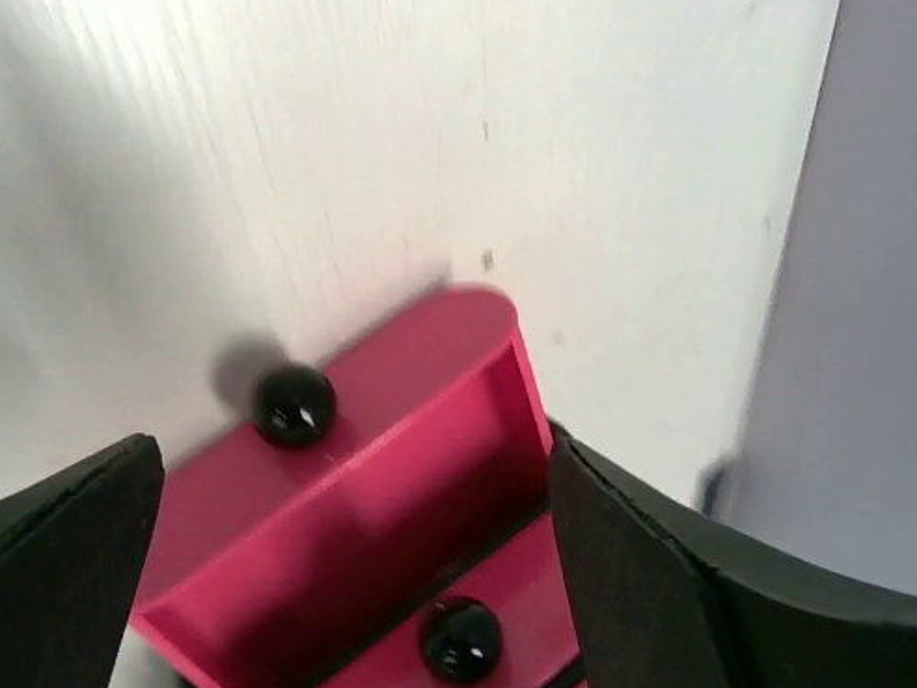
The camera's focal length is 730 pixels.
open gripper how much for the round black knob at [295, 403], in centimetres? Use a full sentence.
For the round black knob at [295, 403], the width is 2.8 centimetres.
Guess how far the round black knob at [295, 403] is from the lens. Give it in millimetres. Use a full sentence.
The range from the camera to the round black knob at [295, 403] is 238 millimetres.
